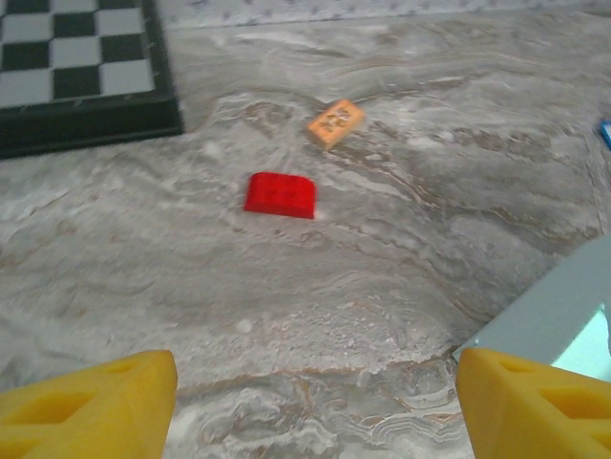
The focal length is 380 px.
- The gripper must shift which way to line up with the red block @ <274, 193>, left or right?
- left
- Report the depth value at the red block @ <274, 193>.
- 32.3 cm
